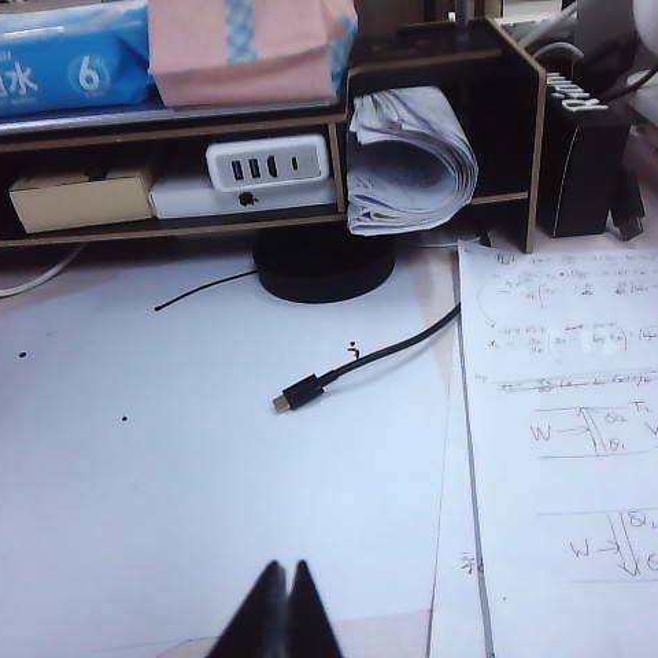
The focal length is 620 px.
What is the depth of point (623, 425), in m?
0.294
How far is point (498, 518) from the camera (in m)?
0.255
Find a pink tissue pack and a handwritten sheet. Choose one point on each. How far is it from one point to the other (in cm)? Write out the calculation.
Pink tissue pack: at (220, 51), depth ≈ 36.1 cm
Handwritten sheet: at (624, 369), depth ≈ 32.7 cm
Offset in the image plane ≈ 28.3 cm
Depth offset = 36.1 - 32.7 = 3.4 cm
Straight-line distance = √(offset in the image plane² + depth offset²) = √(28.3² + 3.4²) = 28.5 cm
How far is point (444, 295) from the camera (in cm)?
40.5
